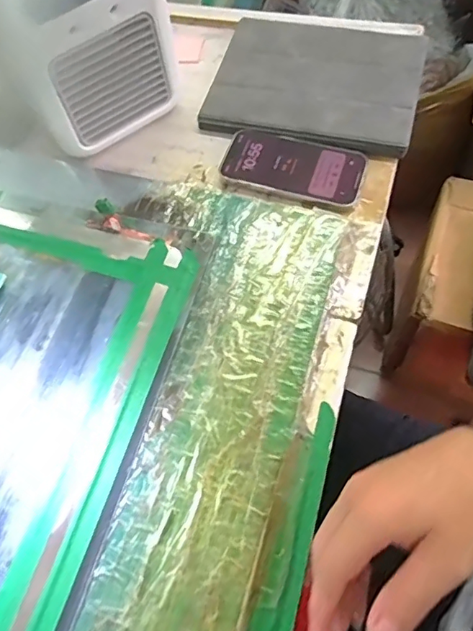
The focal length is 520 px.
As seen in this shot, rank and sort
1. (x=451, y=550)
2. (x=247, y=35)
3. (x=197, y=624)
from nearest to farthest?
(x=451, y=550)
(x=197, y=624)
(x=247, y=35)

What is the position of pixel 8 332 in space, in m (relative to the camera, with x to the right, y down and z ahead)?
(-0.217, 0.016, 0.486)

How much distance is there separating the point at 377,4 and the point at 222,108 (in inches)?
25.76

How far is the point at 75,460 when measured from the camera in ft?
1.438

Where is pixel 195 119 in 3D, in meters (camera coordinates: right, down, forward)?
(-0.049, -0.233, 0.592)

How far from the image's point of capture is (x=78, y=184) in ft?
1.827

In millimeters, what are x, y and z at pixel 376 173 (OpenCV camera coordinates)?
(147, -152, 544)

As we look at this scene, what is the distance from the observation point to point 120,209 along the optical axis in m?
0.533

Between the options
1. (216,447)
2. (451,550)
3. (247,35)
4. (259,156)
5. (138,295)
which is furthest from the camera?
(247,35)

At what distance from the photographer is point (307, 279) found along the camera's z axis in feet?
1.592

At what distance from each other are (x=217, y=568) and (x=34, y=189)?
415 millimetres

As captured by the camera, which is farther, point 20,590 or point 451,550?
point 20,590

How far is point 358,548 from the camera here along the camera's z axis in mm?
339

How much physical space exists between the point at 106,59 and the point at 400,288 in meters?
1.136

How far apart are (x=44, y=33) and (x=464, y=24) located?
104.9cm

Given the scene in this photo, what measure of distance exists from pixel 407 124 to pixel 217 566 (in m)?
0.448

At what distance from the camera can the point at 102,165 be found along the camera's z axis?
571 mm

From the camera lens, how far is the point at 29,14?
1.380 feet

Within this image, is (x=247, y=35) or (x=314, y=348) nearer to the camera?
(x=314, y=348)

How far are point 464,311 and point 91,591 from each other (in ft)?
2.394

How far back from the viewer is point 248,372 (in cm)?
45.5

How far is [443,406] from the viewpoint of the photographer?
4.185 feet
